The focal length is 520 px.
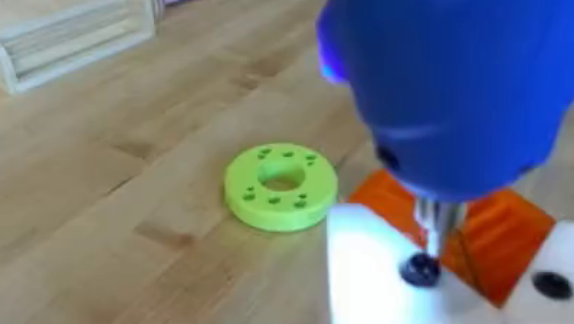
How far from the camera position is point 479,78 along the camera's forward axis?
0.263ft

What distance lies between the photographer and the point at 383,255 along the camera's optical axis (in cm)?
12.4

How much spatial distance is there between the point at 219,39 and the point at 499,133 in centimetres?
57.9

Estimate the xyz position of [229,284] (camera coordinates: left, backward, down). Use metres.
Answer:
(0.038, -0.352, 0.081)

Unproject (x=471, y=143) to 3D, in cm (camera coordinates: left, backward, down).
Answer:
(-3.2, -8.9, -0.3)

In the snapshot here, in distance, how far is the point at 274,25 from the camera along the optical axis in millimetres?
674

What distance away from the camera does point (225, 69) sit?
57.8cm

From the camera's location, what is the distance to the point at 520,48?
0.08 meters

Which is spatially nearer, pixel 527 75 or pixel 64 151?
pixel 527 75

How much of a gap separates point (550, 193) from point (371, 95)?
39.5 cm

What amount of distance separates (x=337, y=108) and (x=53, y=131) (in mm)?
266

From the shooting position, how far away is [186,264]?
36.4 cm

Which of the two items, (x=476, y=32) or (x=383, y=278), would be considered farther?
(x=383, y=278)

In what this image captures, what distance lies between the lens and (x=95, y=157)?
45.3 centimetres

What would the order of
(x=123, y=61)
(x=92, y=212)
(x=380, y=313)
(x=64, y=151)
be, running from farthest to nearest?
(x=123, y=61) → (x=64, y=151) → (x=92, y=212) → (x=380, y=313)

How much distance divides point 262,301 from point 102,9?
41.3 cm

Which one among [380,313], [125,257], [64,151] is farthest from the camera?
[64,151]

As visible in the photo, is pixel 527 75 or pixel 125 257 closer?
pixel 527 75

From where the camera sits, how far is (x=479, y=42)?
7.7cm

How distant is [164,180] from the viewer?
1.414 ft

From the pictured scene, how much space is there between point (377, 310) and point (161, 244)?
29.1 centimetres

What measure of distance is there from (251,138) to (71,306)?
0.681 ft

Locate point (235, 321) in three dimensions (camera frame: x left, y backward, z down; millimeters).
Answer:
(32, -329, 99)
